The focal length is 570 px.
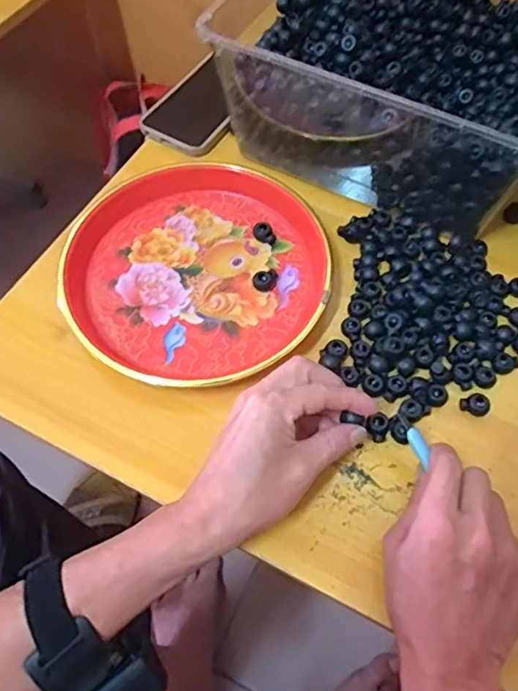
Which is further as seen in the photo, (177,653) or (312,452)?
(177,653)

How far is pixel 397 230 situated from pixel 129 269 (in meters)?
0.240

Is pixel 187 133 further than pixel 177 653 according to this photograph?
No

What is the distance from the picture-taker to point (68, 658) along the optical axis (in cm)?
33.5

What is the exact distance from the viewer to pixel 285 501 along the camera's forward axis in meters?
0.370

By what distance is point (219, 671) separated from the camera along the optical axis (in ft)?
2.655

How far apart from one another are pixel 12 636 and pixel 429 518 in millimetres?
239

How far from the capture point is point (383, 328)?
46.1cm

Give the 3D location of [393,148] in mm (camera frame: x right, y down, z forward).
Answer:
(109, -159, 446)

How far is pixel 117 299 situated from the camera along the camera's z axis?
1.607 feet

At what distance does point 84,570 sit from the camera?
34.6cm

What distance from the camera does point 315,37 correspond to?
1.675ft

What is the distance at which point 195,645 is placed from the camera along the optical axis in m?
0.734

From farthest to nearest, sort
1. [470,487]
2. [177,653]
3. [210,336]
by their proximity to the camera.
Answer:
[177,653] > [210,336] > [470,487]

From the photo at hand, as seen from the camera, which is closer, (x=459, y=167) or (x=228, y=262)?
(x=459, y=167)

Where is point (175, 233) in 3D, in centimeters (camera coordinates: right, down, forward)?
(-7.5, -10.2, 51.7)

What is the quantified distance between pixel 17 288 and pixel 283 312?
22.4cm

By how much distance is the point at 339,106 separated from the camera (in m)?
0.441

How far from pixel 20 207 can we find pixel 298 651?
858 millimetres

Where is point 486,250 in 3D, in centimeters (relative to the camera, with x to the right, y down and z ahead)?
(20.4, -8.5, 49.7)

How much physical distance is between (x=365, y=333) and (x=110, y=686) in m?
0.289

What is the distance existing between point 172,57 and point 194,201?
0.429 m

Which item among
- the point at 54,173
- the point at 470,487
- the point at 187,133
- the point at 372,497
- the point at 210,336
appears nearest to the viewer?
the point at 470,487
